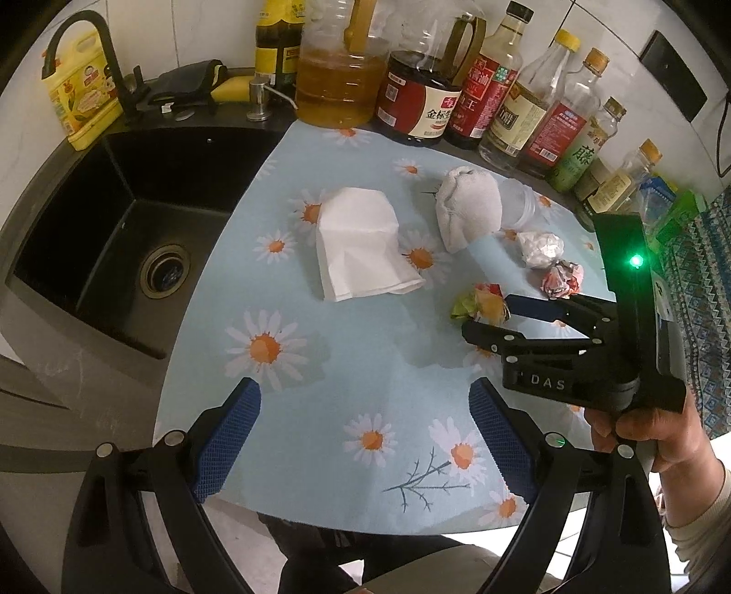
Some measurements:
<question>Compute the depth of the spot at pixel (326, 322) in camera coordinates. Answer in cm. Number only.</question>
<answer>21.6</answer>
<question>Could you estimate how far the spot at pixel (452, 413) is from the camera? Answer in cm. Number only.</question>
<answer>20.4</answer>
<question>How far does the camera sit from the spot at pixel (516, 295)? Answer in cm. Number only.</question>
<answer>23.6</answer>
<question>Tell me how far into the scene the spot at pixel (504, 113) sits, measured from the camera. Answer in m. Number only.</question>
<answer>0.277</answer>
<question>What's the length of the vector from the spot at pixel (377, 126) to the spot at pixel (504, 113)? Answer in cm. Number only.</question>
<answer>17.5</answer>
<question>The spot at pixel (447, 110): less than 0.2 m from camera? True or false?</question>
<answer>false</answer>
